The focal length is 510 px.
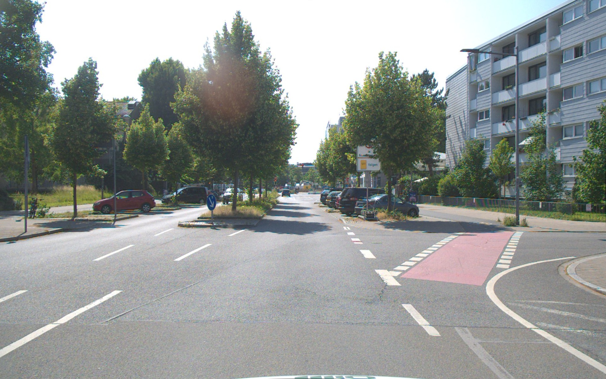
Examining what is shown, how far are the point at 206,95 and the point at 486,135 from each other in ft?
101

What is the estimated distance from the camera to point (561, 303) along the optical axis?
23.6ft

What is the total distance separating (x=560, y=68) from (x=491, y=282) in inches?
1351

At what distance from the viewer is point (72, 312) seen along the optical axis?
243 inches

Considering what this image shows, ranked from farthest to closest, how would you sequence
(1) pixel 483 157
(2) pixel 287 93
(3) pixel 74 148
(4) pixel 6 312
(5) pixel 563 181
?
(1) pixel 483 157
(5) pixel 563 181
(2) pixel 287 93
(3) pixel 74 148
(4) pixel 6 312

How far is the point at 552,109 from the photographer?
39171 millimetres

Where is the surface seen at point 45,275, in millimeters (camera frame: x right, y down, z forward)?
(-4440, 1434, 8633)

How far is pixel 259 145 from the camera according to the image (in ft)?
80.7

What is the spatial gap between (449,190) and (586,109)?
12.4 metres

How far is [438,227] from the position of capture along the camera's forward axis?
69.4 ft

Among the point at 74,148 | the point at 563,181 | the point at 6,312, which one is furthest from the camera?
the point at 563,181

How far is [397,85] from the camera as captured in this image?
24970 millimetres

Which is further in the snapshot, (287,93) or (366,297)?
(287,93)

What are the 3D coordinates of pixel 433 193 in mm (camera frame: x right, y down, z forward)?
(12857, 648, 52286)

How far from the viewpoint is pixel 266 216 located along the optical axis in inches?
1080

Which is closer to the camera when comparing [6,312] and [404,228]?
[6,312]

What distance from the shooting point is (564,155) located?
37.4 metres

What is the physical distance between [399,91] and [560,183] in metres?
19.4

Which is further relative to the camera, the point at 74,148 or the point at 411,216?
the point at 411,216

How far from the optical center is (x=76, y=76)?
25.0 metres

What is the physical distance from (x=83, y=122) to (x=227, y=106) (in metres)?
7.06

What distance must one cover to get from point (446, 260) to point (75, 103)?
20245 millimetres

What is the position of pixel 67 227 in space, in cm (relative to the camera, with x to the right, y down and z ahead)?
(-981, 159, 2075)
